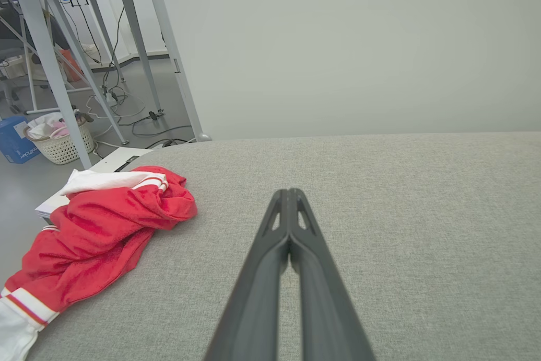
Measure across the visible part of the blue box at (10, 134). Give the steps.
Actual size ≈ 21.3 cm
Edges: (3, 119), (23, 162)
Size in the image = sqrt((23 - 3)^2 + (162 - 119)^2) = 47 px
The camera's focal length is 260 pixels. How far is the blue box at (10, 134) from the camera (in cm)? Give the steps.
Depth = focal length * actual size / size in the image = 260 * 21.3 / 47 = 117.8 cm
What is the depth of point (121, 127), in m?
1.456
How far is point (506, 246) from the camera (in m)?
0.237
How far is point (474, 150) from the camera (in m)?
0.374
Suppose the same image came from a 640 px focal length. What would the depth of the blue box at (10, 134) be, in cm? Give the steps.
Depth = focal length * actual size / size in the image = 640 * 21.3 / 47 = 290.0 cm
